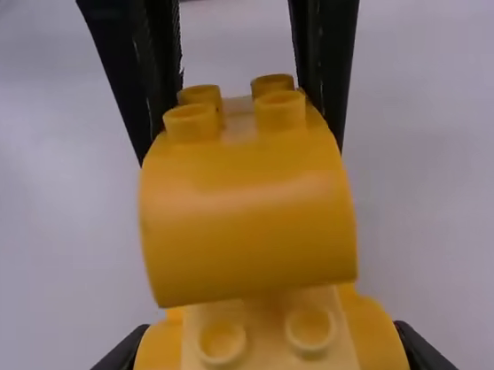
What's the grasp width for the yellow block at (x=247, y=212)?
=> 33 mm
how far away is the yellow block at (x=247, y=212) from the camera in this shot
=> 54 mm
